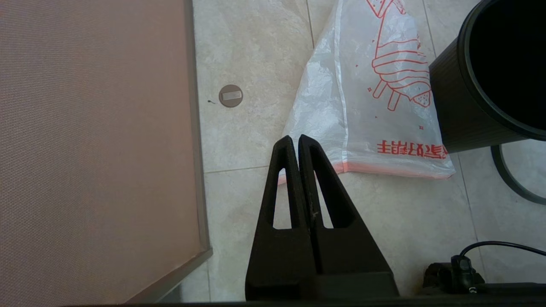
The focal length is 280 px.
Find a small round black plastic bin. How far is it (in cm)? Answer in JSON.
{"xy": [488, 81], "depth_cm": 61.9}
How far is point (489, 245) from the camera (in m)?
0.619
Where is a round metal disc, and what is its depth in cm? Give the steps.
Position in the image: (230, 96)
Edge pixels: (222, 104), (239, 87)
Span in the image = sqrt((239 - 222)^2 + (104 - 87)^2) = 24 px
Actual span: about 5.9 cm
Depth = focal length * actual span / span in the image = 280 * 5.9 / 24 = 68.8 cm
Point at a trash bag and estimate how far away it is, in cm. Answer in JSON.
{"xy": [364, 110], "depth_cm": 57.4}
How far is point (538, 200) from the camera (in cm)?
63.0
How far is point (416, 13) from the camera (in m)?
0.754
